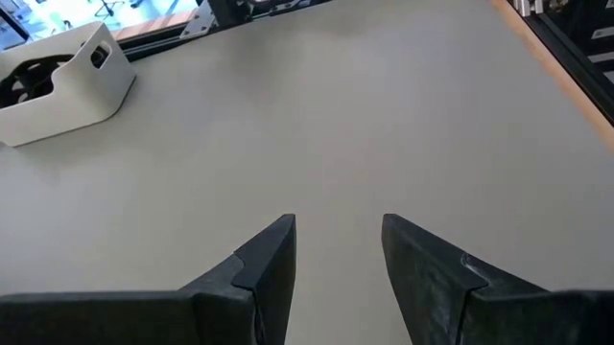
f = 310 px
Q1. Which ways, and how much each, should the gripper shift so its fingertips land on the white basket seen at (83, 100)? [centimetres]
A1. left: 29.4 centimeters; up: 1.3 centimeters; forward: 29.6 centimeters

